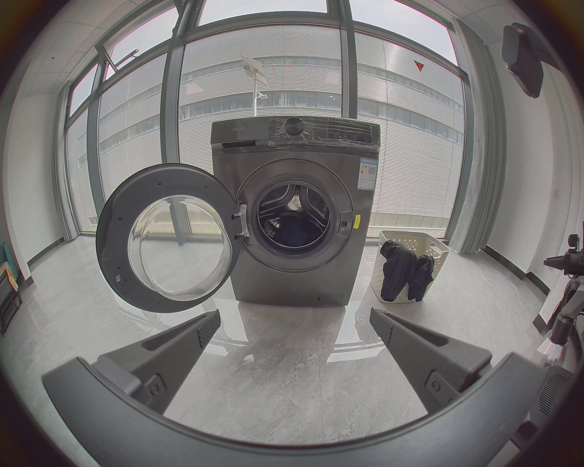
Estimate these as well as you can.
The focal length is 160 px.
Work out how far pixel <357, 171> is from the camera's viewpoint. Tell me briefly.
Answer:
498 millimeters or so.
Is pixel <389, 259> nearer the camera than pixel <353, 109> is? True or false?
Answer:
true
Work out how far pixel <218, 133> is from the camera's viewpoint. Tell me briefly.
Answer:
About 457 millimeters from the camera.
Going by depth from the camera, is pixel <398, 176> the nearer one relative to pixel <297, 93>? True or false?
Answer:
false
